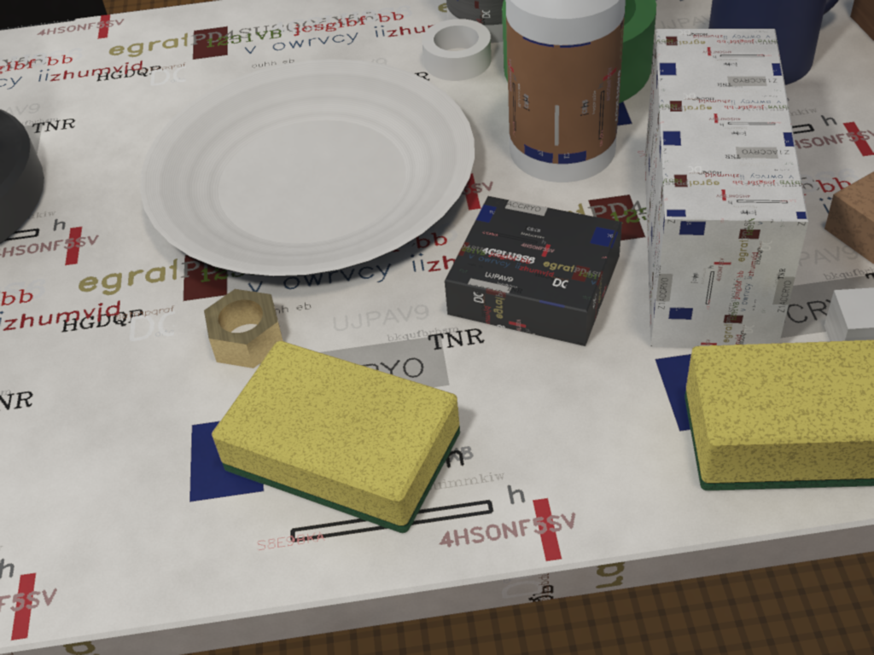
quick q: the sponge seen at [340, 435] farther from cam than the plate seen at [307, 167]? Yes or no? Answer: No.
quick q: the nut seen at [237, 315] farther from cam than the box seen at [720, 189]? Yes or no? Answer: Yes.
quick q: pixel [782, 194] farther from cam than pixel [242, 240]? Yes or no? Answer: No.
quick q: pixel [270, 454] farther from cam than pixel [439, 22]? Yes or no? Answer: No.
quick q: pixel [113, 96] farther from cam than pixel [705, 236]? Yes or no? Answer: Yes.
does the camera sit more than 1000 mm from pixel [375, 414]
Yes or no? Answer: No.
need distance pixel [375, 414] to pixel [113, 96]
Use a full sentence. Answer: Pixel [375, 414] and pixel [113, 96] sit about 384 mm from each other.
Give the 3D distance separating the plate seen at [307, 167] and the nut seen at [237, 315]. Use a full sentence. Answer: Measured point to point, the plate seen at [307, 167] and the nut seen at [237, 315] are 137 mm apart.
